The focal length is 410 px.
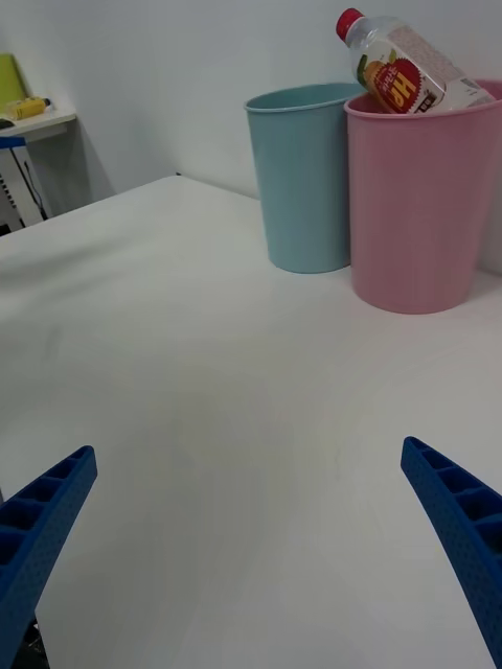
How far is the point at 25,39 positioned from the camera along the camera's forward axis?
5.184 feet

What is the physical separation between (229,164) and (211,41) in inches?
9.00

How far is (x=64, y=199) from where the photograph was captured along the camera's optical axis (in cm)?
239.2

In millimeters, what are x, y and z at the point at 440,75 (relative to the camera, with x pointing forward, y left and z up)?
(392, -188, 253)

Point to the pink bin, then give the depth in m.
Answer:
(425,210), 0.412 m

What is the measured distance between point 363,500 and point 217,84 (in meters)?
0.813

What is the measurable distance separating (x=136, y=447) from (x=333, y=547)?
0.659ft

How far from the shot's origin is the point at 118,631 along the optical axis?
0.272 meters

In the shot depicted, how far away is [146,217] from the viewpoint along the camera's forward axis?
88.3 centimetres

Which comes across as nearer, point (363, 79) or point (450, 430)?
point (450, 430)

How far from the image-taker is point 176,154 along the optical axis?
1.074 metres

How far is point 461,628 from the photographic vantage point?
9.69 inches

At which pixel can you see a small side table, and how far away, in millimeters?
(26, 121), 1559 millimeters

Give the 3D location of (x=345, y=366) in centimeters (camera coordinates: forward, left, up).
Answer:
(44.0, -10.6, -3.1)

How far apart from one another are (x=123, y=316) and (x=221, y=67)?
21.19 inches

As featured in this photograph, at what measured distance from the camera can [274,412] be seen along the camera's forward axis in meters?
0.404

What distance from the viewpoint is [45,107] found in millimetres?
1704

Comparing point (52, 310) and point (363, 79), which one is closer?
point (363, 79)

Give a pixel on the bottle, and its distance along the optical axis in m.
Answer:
[403, 76], 0.409 m

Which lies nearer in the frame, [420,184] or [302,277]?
[420,184]
